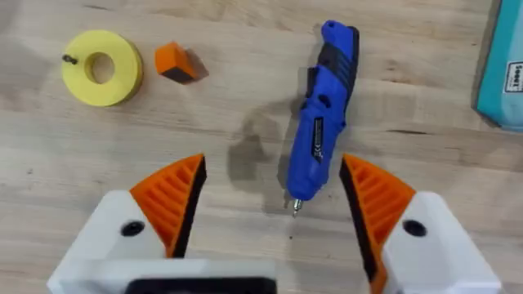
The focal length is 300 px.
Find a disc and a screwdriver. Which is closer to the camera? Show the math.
Disc: pixel (100, 69), depth ≈ 36.1 cm
Screwdriver: pixel (323, 114), depth ≈ 32.7 cm
Compare the depths: 32.7 < 36.1
Closer to the camera: screwdriver
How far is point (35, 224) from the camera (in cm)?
37.9
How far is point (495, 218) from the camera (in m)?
0.38
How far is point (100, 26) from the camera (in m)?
0.36
